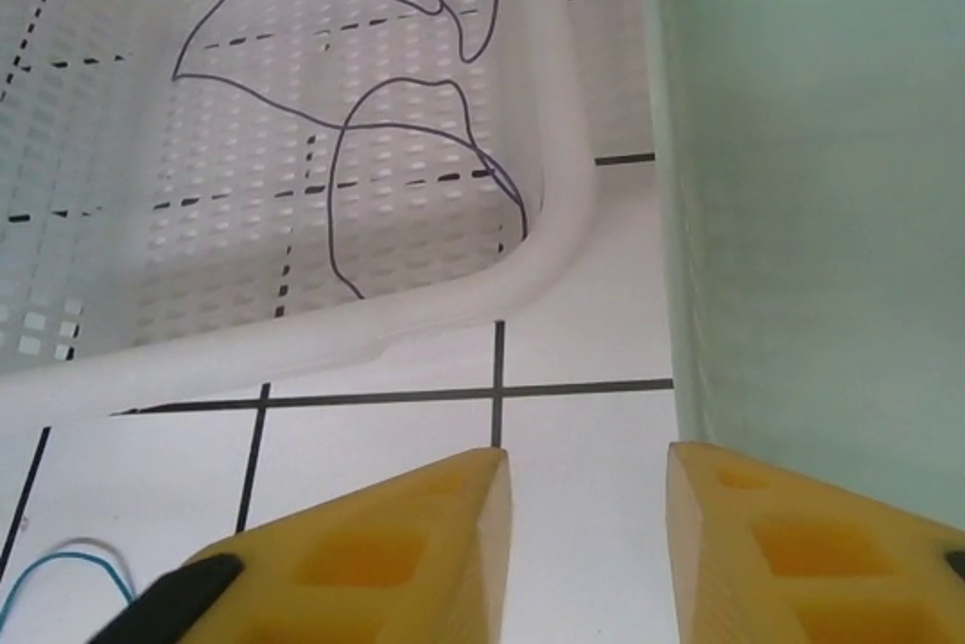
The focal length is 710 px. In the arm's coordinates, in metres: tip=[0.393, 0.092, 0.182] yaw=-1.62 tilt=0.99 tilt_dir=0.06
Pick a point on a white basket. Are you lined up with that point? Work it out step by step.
White basket: pixel (165, 262)
Spot straight below the gripper: (670, 568)
Offset right in the image: about -0.220 m
Offset up in the image: about 0.130 m
Image right, in the arm's axes = (cos(yaw), sin(yaw)) = (cos(-1.62), sin(-1.62)) = (-0.049, -0.999)
Image up, in the arm's axes = (-sin(yaw), cos(yaw)) = (0.999, -0.049)
Move = offset right * image right + offset up * image up = -0.220 * (-0.049, -0.999) + 0.130 * (0.999, -0.049) = (0.141, 0.213) m
Goal = tip + move = (0.393, 0.092) + (0.141, 0.213) = (0.534, 0.305) m
Length of the move = sqrt(0.141^2 + 0.213^2) = 0.255 m
Lined up (within 0.02 m)? 0.255 >= 0.02, so no
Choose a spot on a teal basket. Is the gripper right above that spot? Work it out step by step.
Teal basket: pixel (899, 60)
Spot straight below the gripper: (670, 568)
Offset right in the image: about 0.116 m
Offset up in the image: about 0.197 m
Image right, in the arm's axes = (cos(yaw), sin(yaw)) = (cos(-1.62), sin(-1.62)) = (-0.049, -0.999)
Image up, in the arm's axes = (-sin(yaw), cos(yaw)) = (0.999, -0.049)
Move = offset right * image right + offset up * image up = 0.116 * (-0.049, -0.999) + 0.197 * (0.999, -0.049) = (0.191, -0.126) m
Goal = tip + move = (0.393, 0.092) + (0.191, -0.126) = (0.584, -0.034) m
Length of the move = sqrt(0.191^2 + (-0.126)^2) = 0.229 m
Lined up (within 0.02 m)? 0.229 >= 0.02, so no
